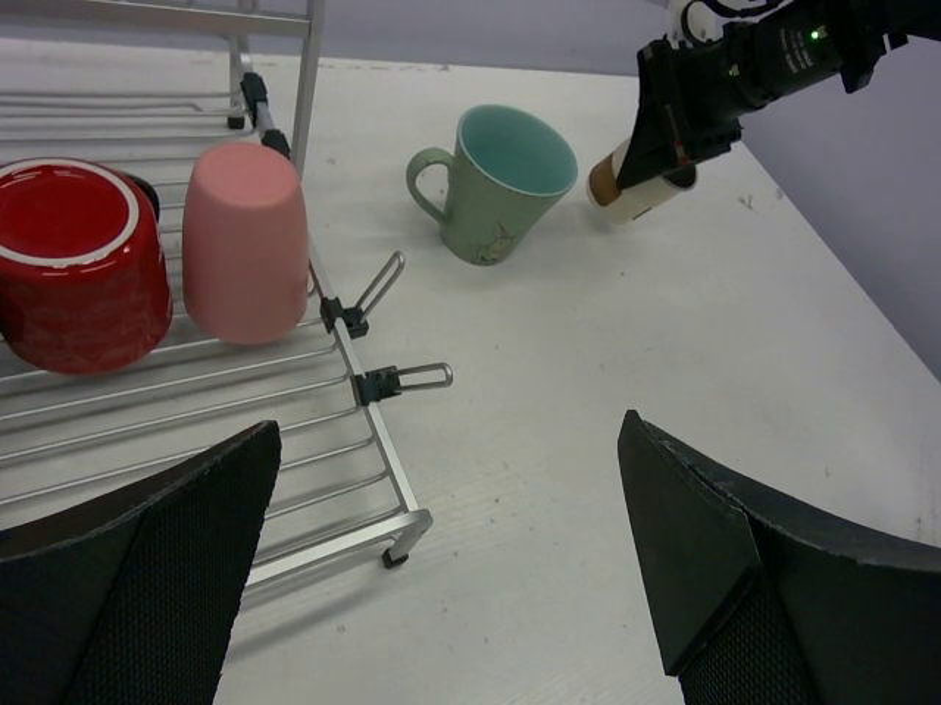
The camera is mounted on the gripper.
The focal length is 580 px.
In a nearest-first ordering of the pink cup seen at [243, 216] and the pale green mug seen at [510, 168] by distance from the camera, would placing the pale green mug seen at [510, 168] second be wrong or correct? correct
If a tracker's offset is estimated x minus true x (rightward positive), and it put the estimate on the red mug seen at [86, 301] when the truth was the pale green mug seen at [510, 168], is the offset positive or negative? negative
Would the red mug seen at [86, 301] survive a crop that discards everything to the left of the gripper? no
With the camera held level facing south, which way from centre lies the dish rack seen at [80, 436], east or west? east
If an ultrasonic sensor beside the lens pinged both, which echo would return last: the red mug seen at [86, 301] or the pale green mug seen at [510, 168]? the pale green mug
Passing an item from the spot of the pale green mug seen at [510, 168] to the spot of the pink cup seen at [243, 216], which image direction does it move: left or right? left
